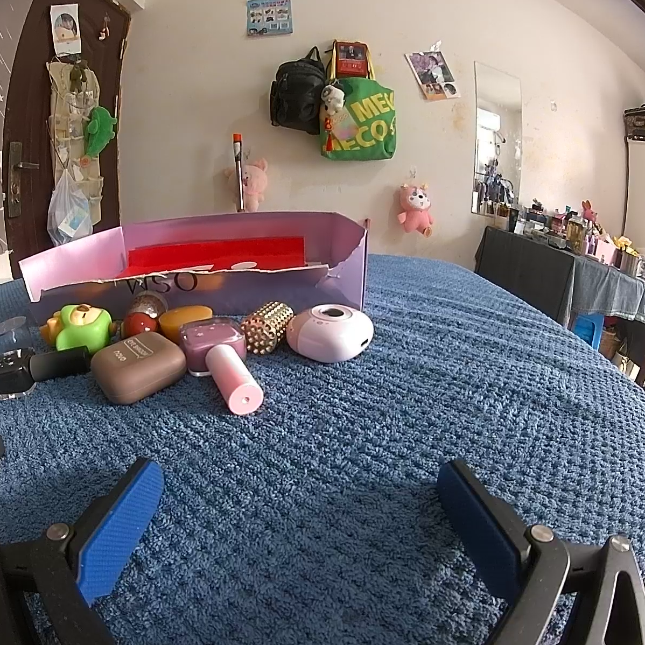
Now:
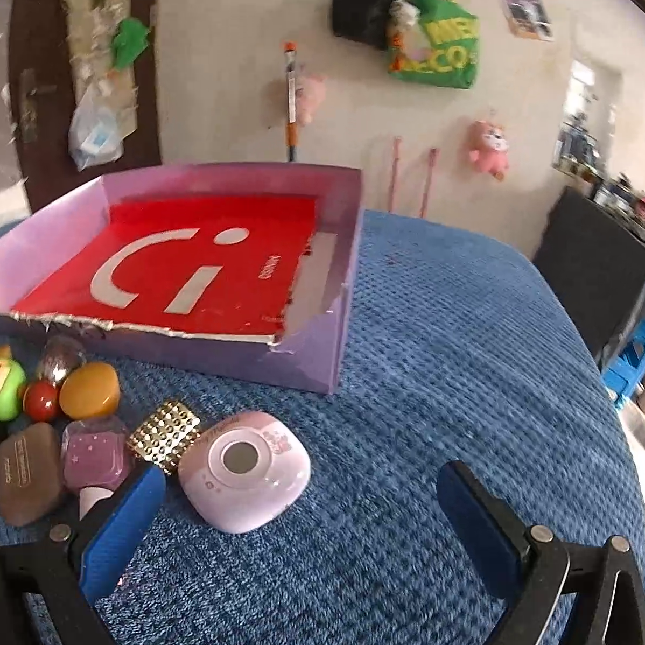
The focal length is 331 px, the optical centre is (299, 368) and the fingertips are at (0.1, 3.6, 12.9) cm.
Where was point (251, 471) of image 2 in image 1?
[342, 316]
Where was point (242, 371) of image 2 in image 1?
[302, 301]
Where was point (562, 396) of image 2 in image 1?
[508, 313]
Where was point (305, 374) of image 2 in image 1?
[344, 297]
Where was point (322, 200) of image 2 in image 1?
[308, 236]
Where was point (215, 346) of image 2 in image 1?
[289, 277]
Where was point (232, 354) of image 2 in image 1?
[299, 283]
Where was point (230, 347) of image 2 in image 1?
[300, 275]
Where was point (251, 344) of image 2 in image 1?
[316, 269]
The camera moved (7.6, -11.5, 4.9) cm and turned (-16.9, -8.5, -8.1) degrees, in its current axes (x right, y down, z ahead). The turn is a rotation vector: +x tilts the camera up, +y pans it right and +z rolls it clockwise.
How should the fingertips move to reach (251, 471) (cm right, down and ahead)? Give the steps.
Match in image 1: (342, 316)
Lens distortion: small
Corrected for the turn = (342, 316) rotated by (16.9, 8.5, 8.1) degrees = (416, 216)
Shift in y = 216 - 471 = -255 px
Pixels from centre = 216 - 368 = -152 px
Depth = (focal length * move down - pixels from centre * move ahead) / shift = (331 * (-11.5) - (-152) * 4.9) / (-255) = (-3806.5 - (-744.8)) / (-255) = -3061.7 / (-255) = 12.0 cm
Right of the camera: about -1.8 cm
Down from the camera: about 3.9 cm
Offset = (right, down, depth) - fingertips = (-1.8, 3.9, 12.0) - (0.1, 3.6, 12.9) = (-1.9, 0.3, -0.9) cm
Between the fingers? yes
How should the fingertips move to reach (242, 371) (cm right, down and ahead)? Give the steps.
Match in image 1: (302, 301)
Lens distortion: small
Corrected for the turn = (302, 301) rotated by (16.9, 8.5, 8.1) degrees = (373, 193)
Shift in y = 193 - 371 = -178 px
Pixels from centre = 193 - 368 = -175 px
Depth = (focal length * move down - pixels from centre * move ahead) / shift = (331 * (-11.5) - (-175) * 4.9) / (-178) = (-3806.5 - (-857.5)) / (-178) = -2949 / (-178) = 16.6 cm
Right of the camera = (x - centre x) * depth / focal length = (242 - 299) * 16.6 / 331 = -2.9 cm
Down from the camera = (y - centre y) * depth / focal length = (371 - 368) * 16.6 / 331 = 0.2 cm
Offset = (right, down, depth) - fingertips = (-2.9, 0.2, 16.6) - (0.1, 3.6, 12.9) = (-3.0, -3.4, 3.7) cm
Between the fingers? no
